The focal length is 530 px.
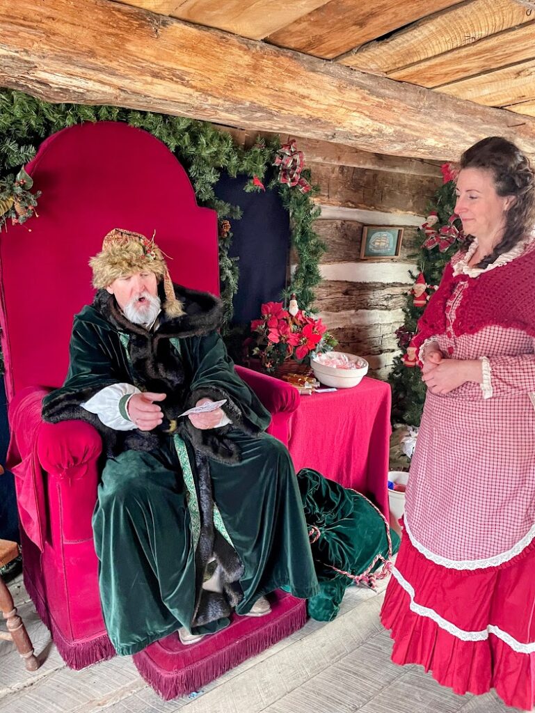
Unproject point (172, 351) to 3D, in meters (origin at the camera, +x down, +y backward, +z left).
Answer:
(-0.02, -2.34, 0.42)

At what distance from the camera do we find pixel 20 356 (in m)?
2.41

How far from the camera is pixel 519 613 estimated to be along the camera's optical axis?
5.81 feet

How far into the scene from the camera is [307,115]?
255 cm

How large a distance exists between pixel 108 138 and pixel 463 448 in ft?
6.88

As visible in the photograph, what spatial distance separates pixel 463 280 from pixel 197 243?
1546 millimetres

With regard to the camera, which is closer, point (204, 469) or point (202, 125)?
point (204, 469)

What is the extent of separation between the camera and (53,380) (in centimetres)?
251

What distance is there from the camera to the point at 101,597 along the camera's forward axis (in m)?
1.91

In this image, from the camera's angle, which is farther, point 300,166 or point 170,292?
point 300,166

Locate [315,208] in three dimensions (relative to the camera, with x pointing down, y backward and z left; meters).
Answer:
(-0.99, -3.56, -0.32)

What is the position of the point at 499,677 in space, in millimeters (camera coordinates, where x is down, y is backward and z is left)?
(1104, -1842, -799)

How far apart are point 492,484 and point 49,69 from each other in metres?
2.07

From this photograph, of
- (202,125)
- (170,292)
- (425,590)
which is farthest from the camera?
(202,125)

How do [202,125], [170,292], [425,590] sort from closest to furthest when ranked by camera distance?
[425,590]
[170,292]
[202,125]

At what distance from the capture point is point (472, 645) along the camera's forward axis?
185cm

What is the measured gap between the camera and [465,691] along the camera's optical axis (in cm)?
187

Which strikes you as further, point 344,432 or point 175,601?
point 344,432

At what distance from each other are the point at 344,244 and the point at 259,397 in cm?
174

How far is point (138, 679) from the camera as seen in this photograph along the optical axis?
2.04 meters

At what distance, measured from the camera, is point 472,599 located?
1.81m

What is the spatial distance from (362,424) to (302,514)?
3.55ft

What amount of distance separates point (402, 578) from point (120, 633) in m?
1.05
